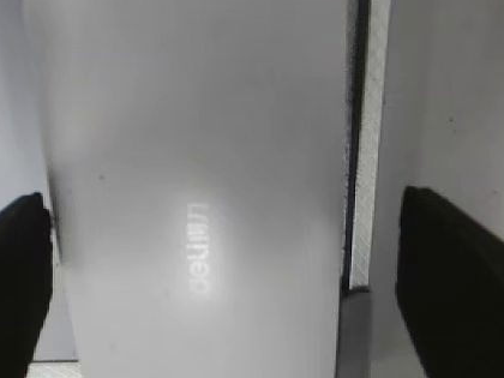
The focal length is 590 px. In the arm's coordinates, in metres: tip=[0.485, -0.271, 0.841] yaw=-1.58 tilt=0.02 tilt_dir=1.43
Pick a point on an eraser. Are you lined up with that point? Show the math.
Eraser: at (223, 203)
Where the gripper would land: (222, 224)
Gap right in the image ≈ 0.001 m
Gap up in the image ≈ 0.005 m
Image right, in the arm's axes = (cos(yaw), sin(yaw)) = (cos(-1.58), sin(-1.58)) = (-0.009, -1.000)
Image up, in the arm's axes = (-sin(yaw), cos(yaw)) = (1.000, -0.009)
Move = gap right × image right + gap up × image up = 0.001 × (-0.009, -1.000) + 0.005 × (1.000, -0.009) = (0.005, -0.001) m
Goal = tip + move = (0.485, -0.271) + (0.005, -0.001) = (0.490, -0.272) m
Distance to move = √(0.005² + (-0.001)²) = 0.005 m
Lined up (within 0.02 m)? 0.005 < 0.02, so yes
